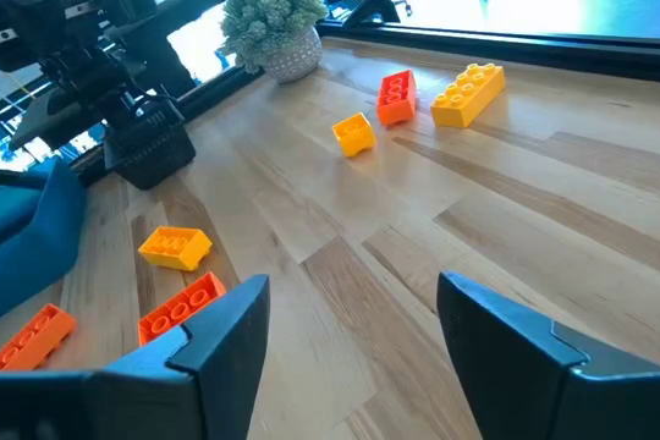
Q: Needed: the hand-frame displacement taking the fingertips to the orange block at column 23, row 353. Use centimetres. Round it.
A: 26 cm left, 16 cm down and 17 cm forward in the gripper frame.
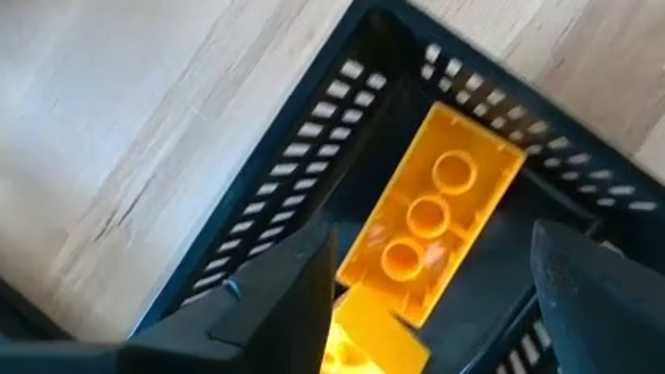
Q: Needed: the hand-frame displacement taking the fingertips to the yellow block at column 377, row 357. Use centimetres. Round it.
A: 2 cm left, 5 cm down and 2 cm forward in the gripper frame.
